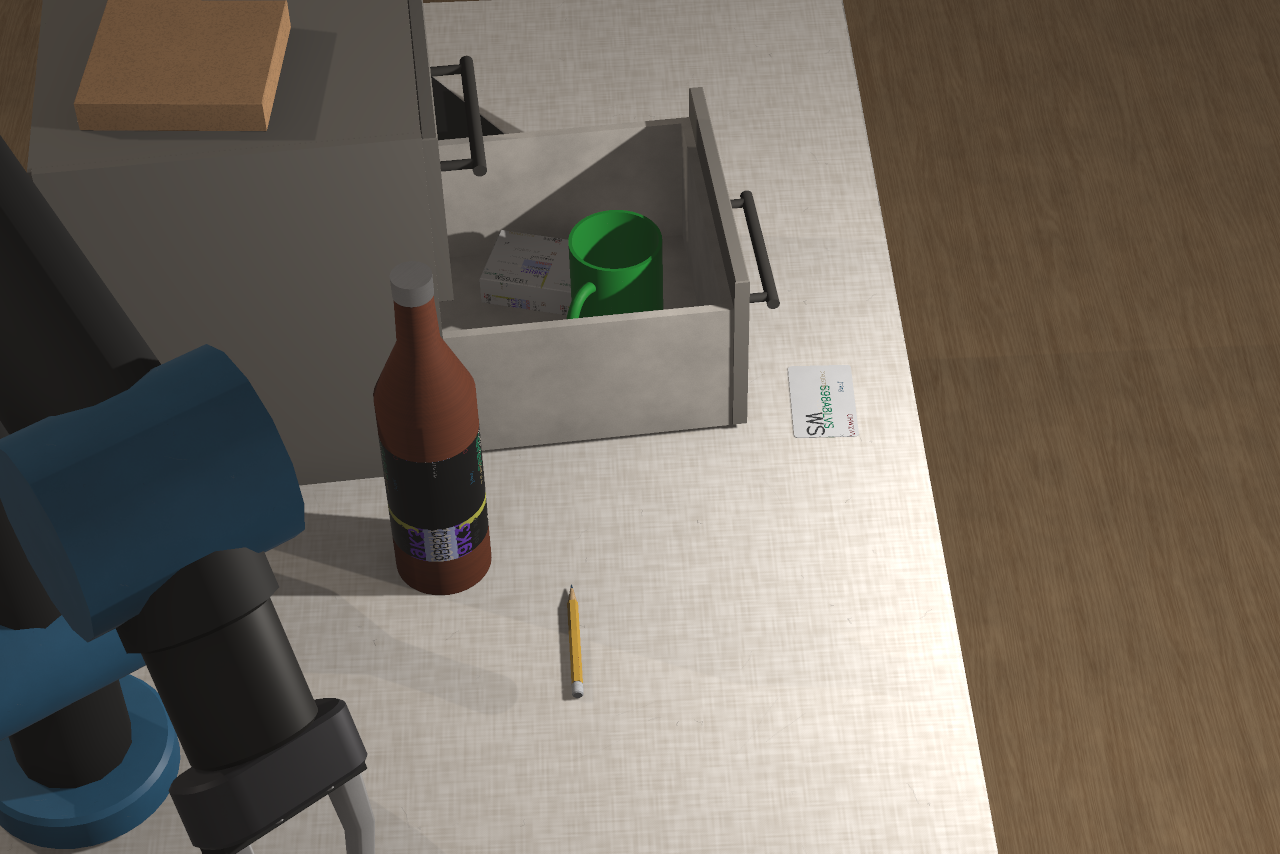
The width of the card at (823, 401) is 5 cm.
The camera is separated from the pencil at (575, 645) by 178 cm.
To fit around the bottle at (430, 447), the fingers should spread 7 cm.
